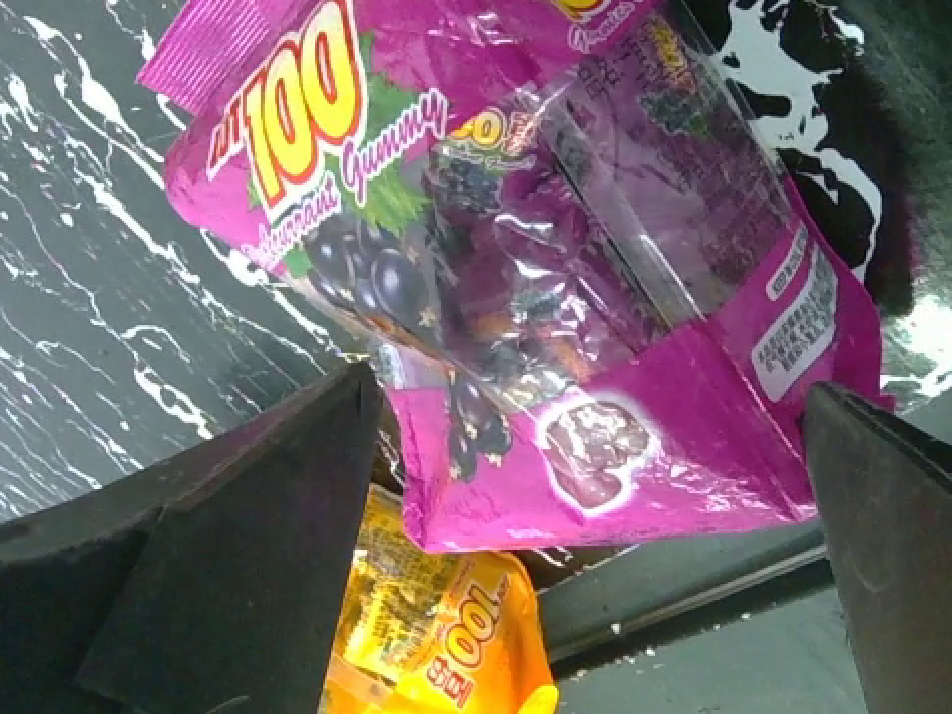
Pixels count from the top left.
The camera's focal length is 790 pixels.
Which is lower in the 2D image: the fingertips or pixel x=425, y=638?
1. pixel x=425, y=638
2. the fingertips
1
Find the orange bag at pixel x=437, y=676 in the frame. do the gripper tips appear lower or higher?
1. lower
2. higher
2
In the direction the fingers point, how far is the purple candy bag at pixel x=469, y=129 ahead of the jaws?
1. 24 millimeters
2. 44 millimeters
1
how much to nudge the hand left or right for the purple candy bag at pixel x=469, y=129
Left 18 millimeters.
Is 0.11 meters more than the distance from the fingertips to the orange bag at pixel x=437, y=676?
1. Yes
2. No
2
